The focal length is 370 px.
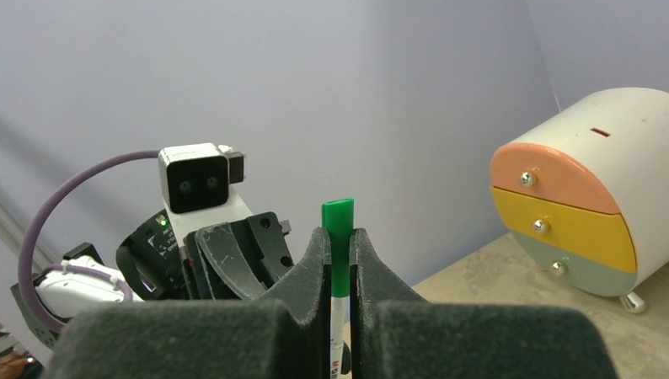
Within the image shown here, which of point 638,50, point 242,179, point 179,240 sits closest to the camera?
point 179,240

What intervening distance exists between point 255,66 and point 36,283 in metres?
0.458

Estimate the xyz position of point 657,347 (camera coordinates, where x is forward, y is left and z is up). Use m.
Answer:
(0.407, -0.380, -0.186)

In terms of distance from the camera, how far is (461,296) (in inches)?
25.64

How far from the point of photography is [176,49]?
645mm

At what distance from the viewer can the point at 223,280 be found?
0.218 meters

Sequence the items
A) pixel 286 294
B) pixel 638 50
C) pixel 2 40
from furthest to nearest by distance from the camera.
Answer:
1. pixel 2 40
2. pixel 638 50
3. pixel 286 294

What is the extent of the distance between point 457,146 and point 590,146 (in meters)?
0.337

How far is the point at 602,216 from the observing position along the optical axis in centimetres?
39.8

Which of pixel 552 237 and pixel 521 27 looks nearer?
pixel 552 237

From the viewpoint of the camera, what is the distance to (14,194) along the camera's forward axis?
2.194 ft

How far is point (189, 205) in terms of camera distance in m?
0.255

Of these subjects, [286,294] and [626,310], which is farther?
[626,310]

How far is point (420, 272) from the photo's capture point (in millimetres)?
799

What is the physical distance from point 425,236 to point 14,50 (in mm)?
816

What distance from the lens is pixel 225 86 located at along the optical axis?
2.189 ft

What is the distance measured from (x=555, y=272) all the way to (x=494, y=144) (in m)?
0.322

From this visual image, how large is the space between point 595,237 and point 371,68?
46.0 centimetres

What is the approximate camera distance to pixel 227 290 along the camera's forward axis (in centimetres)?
22.1

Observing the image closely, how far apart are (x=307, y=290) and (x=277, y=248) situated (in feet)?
0.535

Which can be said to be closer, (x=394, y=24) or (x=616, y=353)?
(x=616, y=353)

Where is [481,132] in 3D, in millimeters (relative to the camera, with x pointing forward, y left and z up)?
(742, -303, 117)

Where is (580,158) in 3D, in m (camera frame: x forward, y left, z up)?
(0.402, -0.279, 0.035)
